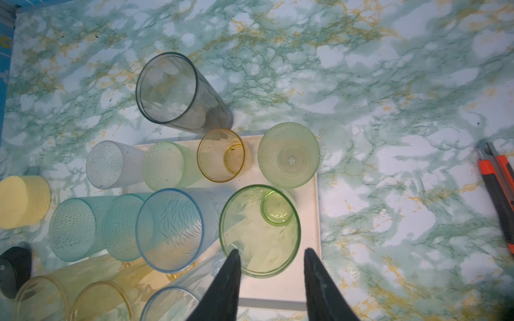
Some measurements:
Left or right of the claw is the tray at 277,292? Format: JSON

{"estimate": "right"}

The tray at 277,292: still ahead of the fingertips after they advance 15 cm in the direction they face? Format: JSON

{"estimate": false}

